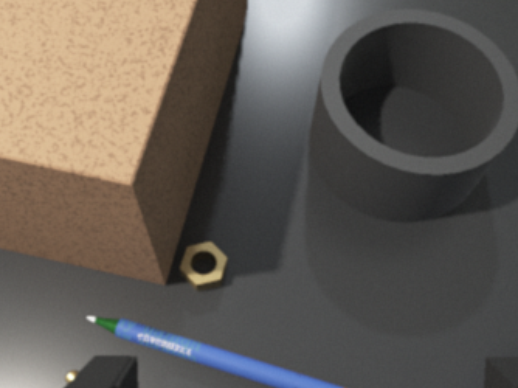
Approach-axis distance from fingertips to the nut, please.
0.136 metres
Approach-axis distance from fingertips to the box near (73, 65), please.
0.074 metres
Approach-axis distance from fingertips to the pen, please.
0.105 metres
